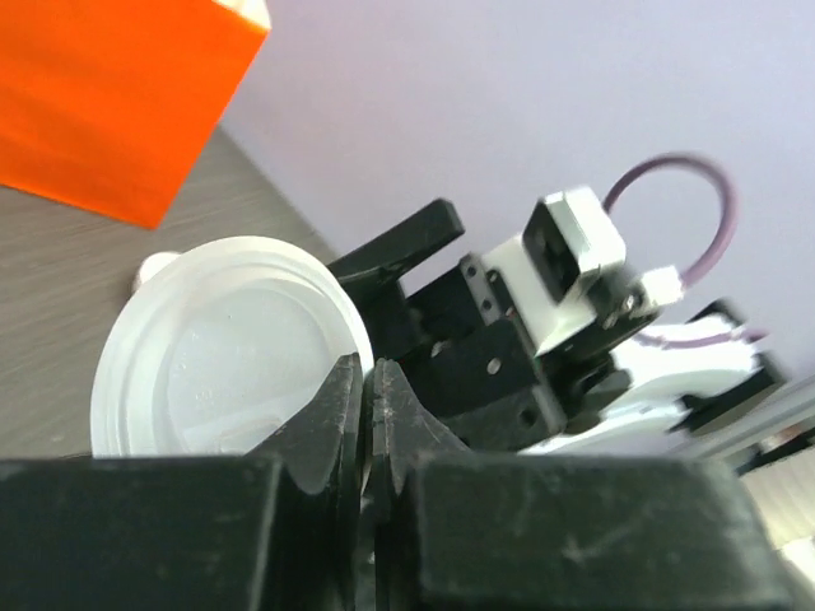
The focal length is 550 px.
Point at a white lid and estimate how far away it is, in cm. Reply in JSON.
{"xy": [233, 331], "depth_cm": 16.6}
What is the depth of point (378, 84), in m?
0.76
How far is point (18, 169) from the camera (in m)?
0.53
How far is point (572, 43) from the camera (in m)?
0.65
